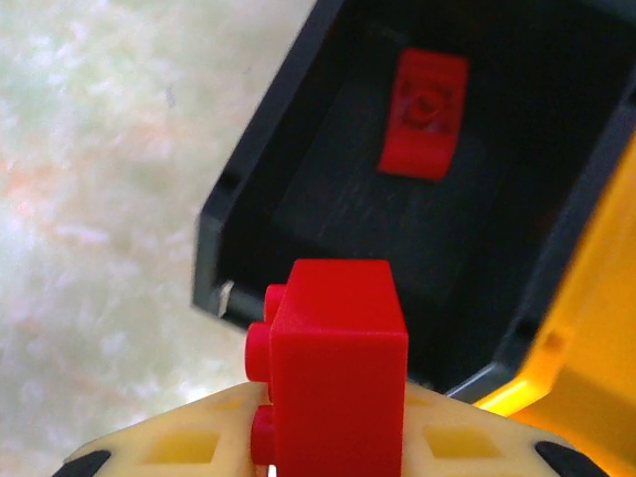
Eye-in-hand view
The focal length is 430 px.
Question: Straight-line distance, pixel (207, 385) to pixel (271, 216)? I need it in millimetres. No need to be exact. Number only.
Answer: 98

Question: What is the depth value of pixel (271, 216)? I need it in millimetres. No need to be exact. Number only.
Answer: 218

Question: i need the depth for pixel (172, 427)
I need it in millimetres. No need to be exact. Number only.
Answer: 71

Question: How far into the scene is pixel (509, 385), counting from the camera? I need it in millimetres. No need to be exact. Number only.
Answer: 151

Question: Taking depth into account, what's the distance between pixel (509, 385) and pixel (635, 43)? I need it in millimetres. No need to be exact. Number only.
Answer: 134

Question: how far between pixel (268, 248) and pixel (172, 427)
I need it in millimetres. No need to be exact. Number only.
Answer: 154

